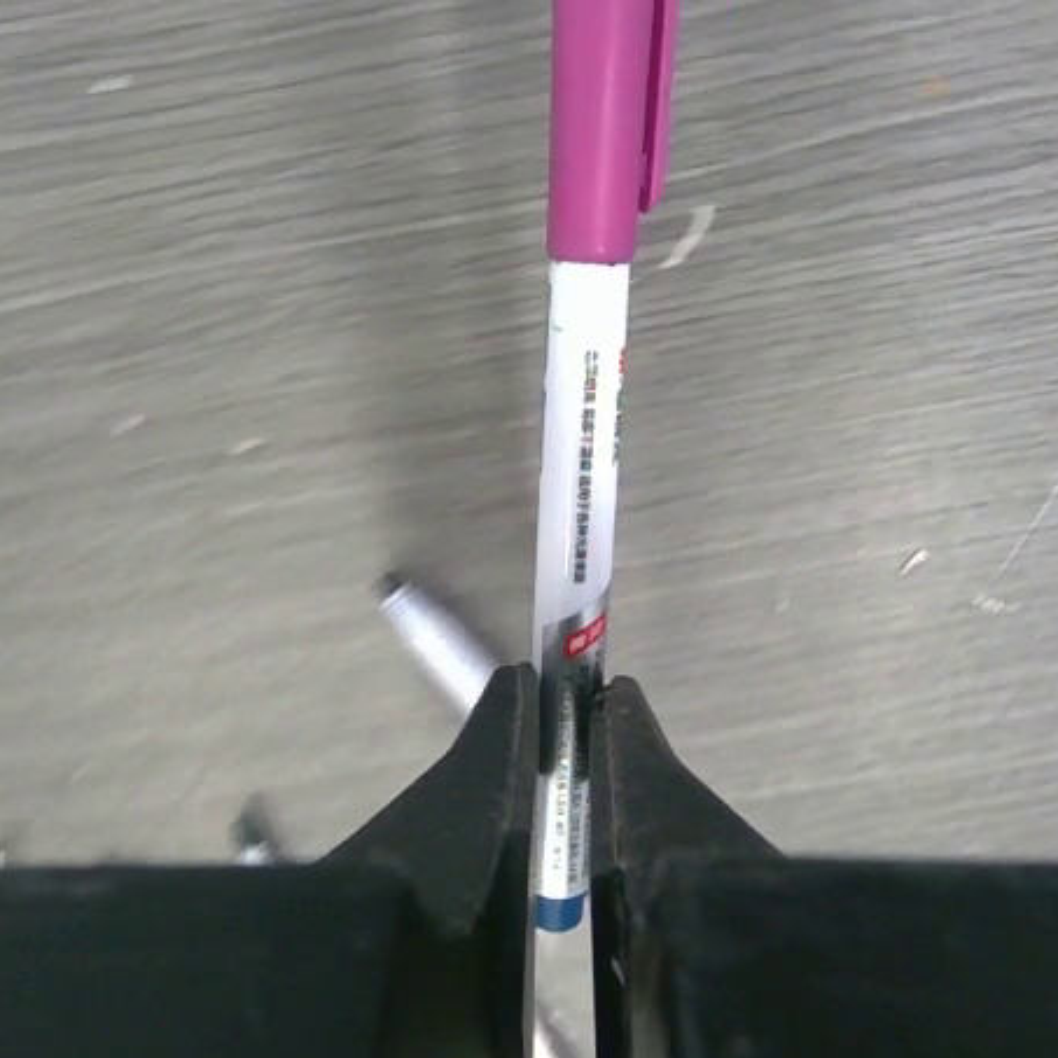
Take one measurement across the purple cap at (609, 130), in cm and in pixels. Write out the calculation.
True size ≈ 1.4 cm
Edge pixels: (552, 130), (669, 132)
Apparent size = √((669 - 552)² + (132 - 130)²) = 117 px
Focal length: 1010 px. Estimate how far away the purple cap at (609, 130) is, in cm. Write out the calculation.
Distance from the camera = focal length × true size / apparent size = 1010 × 1.4 / 117 = 12.1 cm
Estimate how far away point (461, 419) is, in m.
0.184
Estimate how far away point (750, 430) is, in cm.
18.4
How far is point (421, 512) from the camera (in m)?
0.188
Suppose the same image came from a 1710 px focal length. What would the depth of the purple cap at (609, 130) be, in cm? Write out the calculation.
Distance from the camera = focal length × true size / apparent size = 1710 × 1.4 / 117 = 20.5 cm
